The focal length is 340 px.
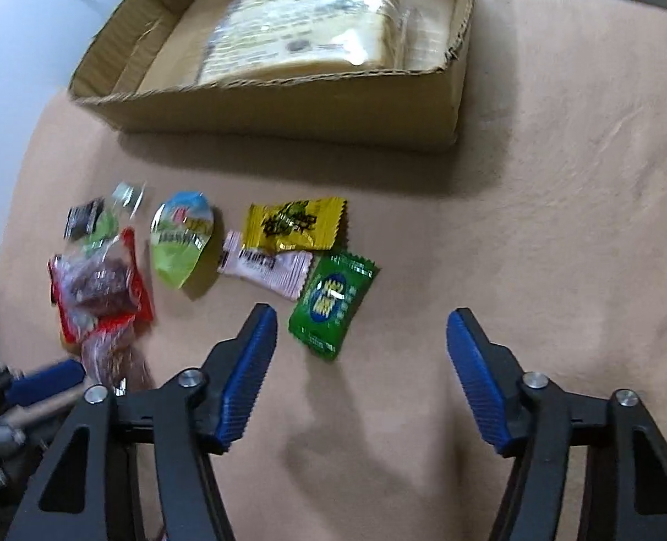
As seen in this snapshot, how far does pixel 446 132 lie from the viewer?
121mm

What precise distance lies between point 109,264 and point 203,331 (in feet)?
0.22

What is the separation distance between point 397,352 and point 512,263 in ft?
0.20

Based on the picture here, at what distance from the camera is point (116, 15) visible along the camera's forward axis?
166 millimetres

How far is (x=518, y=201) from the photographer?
129 mm

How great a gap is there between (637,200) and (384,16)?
0.485 ft

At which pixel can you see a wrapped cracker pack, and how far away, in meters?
(302,27), 0.130 meters

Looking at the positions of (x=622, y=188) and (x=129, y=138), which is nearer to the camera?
(x=622, y=188)

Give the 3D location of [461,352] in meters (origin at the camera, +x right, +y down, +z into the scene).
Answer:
(0.039, 0.027, 0.100)

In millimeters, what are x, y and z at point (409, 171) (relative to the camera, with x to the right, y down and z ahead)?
(34, -44, 146)

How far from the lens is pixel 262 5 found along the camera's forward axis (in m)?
0.14

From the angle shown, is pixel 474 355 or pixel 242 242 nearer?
pixel 474 355

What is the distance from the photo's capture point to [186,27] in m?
0.21

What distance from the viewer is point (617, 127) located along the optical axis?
11.5 cm

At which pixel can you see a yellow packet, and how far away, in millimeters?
(296, 222), 149 millimeters

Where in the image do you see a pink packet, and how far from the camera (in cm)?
[269, 266], 15.5 cm

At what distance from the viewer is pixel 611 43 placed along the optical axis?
11.7 cm

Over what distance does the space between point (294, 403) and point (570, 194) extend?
156 mm

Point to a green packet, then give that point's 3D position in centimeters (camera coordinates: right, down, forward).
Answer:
(332, 304), at (0.0, 1.4, 14.2)

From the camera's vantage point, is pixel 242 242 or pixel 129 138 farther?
pixel 129 138

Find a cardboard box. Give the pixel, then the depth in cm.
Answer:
(291, 109), 12.1 cm

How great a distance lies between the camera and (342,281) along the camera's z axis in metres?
0.14
